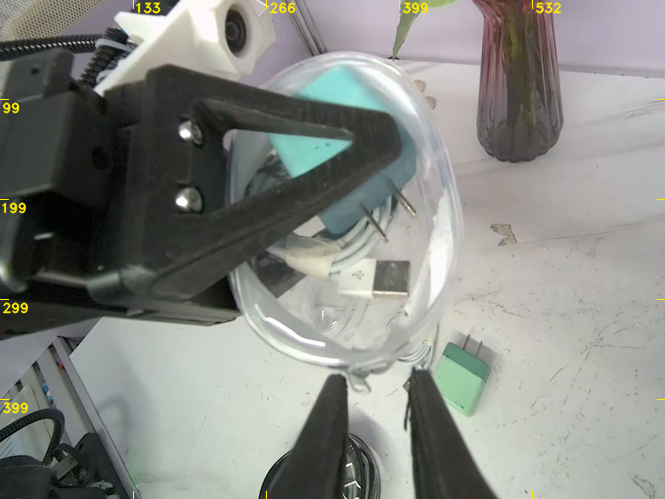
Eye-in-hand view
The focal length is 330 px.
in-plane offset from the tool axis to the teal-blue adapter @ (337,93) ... left: 15 mm and up: 67 mm
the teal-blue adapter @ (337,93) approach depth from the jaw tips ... 62 mm
